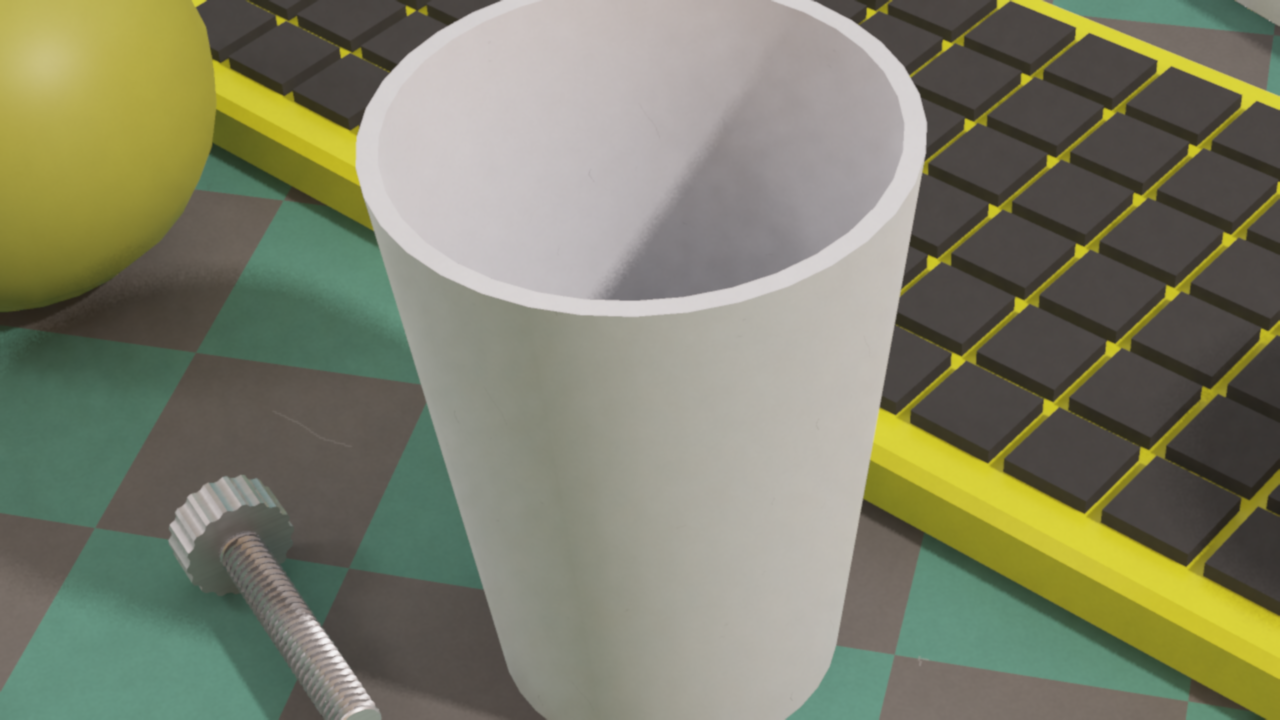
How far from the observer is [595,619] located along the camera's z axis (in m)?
0.37

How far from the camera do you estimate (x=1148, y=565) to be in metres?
0.40

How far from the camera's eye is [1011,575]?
0.42m

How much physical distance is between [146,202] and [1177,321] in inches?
7.25

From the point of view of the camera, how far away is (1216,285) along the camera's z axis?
1.472 ft

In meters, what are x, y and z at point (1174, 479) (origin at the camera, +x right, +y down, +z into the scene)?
(0.087, 0.019, 0.413)

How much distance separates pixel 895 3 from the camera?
20.43 inches

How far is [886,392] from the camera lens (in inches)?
17.00

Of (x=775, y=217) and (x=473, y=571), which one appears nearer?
(x=775, y=217)

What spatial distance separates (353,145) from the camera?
0.50 meters

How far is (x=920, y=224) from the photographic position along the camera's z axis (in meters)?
0.47

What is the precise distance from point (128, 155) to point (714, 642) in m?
0.15

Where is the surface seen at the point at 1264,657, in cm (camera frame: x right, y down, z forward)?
(9.5, 4.5, 38.9)

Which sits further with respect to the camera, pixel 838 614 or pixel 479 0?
pixel 479 0

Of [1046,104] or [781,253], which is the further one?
[1046,104]

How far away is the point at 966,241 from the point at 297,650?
0.14m

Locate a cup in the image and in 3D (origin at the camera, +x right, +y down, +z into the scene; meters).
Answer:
[658, 420], at (0.002, 0.008, 0.337)

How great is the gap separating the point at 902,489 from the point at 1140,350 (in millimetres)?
50
